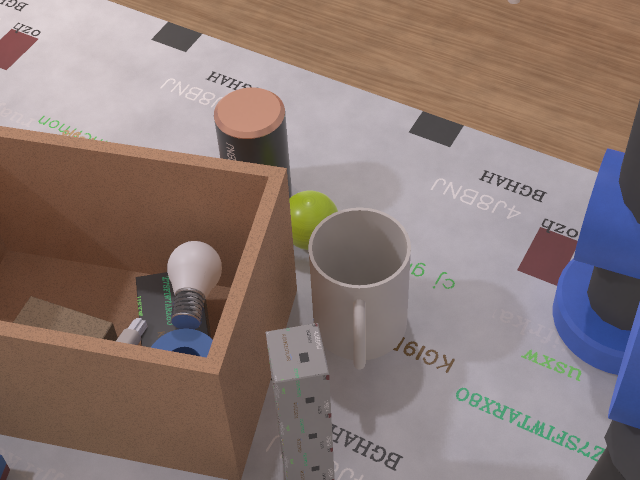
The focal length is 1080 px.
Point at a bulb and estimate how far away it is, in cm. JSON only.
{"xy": [192, 281], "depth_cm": 88.9}
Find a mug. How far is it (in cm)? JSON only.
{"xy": [360, 261], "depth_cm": 98.3}
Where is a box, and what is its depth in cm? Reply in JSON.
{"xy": [302, 402], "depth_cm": 75.2}
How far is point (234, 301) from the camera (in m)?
0.797
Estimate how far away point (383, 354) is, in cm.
96.2
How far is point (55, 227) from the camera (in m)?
1.000
